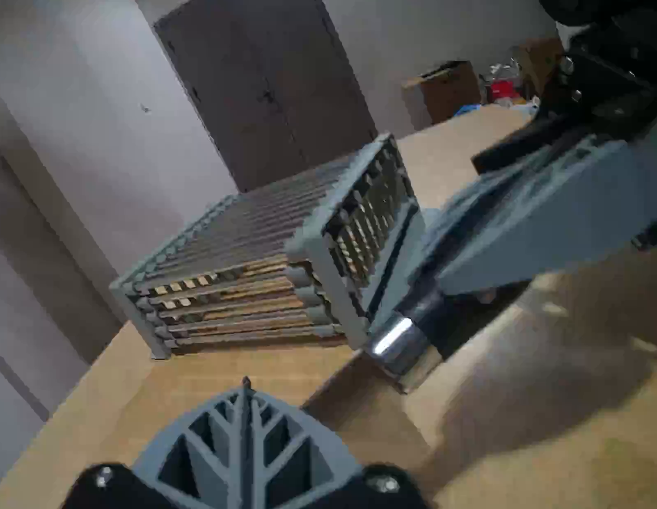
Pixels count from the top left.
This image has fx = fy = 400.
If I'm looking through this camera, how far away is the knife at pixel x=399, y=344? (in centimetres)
The knife at pixel x=399, y=344 sits about 11.6 centimetres away.
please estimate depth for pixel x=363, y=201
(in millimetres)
I'd estimate 310 millimetres.
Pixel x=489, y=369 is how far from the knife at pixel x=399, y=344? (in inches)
Just about 5.0 inches.
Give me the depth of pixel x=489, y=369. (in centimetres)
Somewhere near 21.7 centimetres.
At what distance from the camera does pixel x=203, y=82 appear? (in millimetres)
Somewhere near 3896 millimetres.
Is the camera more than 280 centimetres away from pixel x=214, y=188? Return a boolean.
True
